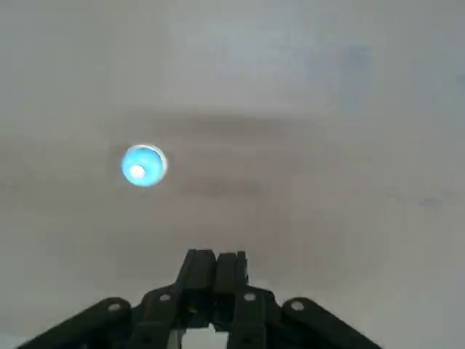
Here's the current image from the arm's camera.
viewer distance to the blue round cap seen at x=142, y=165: 16 inches
